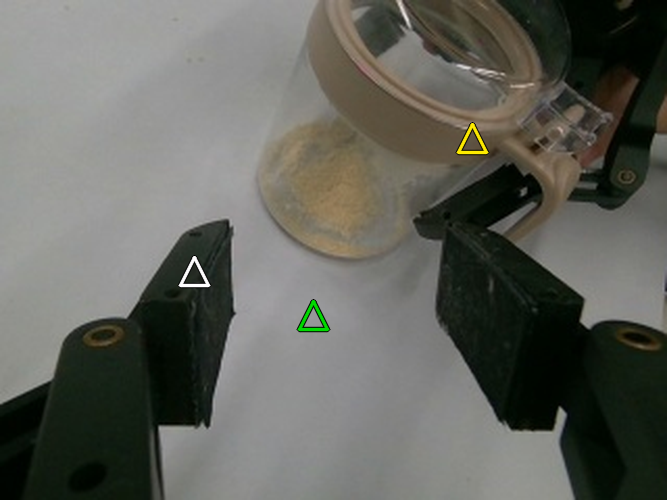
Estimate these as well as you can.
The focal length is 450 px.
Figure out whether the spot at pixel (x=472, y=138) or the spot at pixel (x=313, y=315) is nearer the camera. the spot at pixel (x=472, y=138)
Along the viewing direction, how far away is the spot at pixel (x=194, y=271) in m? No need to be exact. 0.08 meters
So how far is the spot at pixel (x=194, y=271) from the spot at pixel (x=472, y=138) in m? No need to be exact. 0.10 meters
